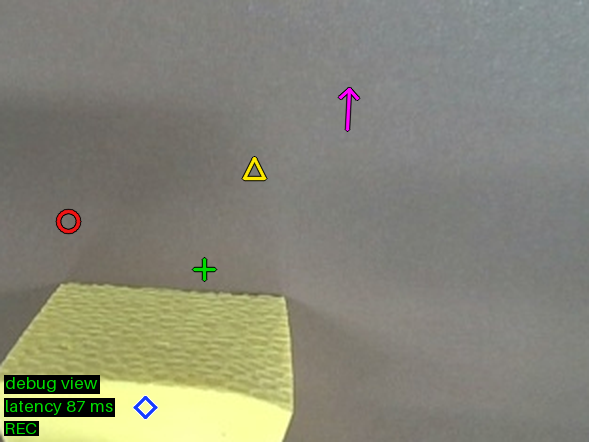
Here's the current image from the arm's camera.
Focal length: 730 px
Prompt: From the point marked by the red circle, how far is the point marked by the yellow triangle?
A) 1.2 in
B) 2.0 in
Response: B

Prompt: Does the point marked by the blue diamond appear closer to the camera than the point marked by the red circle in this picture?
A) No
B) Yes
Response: B

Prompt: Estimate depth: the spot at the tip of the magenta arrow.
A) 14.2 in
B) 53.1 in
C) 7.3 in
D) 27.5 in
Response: C

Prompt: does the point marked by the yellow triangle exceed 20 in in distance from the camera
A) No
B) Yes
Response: A

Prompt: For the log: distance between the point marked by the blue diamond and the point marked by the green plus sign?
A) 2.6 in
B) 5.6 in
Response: A

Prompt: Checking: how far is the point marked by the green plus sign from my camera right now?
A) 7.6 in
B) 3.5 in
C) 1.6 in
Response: A

